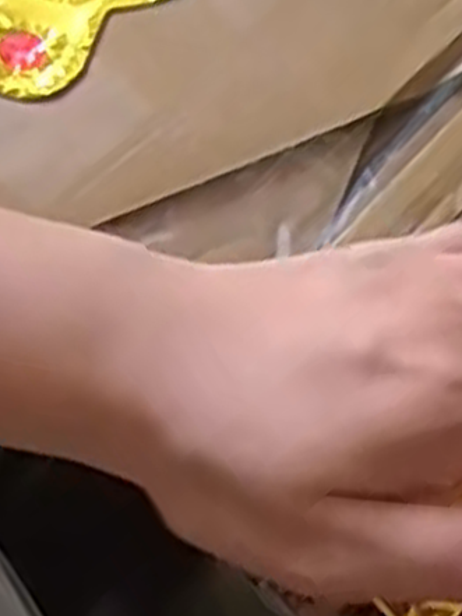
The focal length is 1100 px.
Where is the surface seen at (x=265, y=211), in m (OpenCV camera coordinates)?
(0.011, -0.030, 0.343)

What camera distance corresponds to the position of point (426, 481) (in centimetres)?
23.3

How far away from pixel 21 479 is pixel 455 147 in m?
0.81

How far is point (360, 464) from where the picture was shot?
0.759 feet

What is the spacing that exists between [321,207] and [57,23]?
0.11 metres

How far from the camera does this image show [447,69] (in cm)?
36.2

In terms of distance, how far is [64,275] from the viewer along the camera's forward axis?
256 millimetres

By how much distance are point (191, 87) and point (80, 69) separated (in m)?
0.04

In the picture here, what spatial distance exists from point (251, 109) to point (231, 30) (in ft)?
0.11

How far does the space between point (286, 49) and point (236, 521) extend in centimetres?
17.9

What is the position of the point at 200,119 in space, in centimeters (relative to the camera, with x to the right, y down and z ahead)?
(-1.0, -6.0, 34.7)

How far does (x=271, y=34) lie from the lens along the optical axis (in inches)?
14.27

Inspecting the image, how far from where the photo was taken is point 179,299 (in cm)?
25.2

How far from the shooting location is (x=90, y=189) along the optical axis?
13.26 inches

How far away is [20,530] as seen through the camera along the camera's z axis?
3.566 feet

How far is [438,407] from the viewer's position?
23.0cm

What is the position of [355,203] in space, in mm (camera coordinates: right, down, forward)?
(40, -33, 347)
